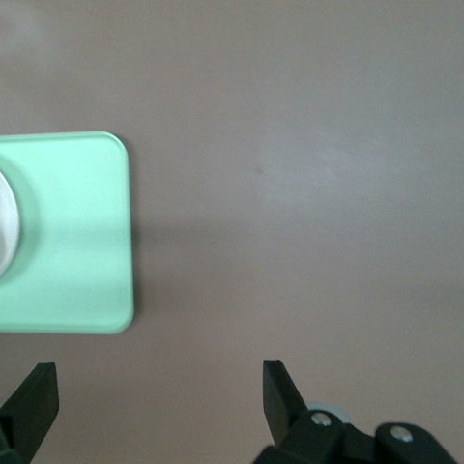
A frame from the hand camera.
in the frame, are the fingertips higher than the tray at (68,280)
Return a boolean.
False
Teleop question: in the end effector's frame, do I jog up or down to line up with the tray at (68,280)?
Down
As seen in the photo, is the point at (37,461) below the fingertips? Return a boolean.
True
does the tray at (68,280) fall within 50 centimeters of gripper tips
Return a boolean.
True
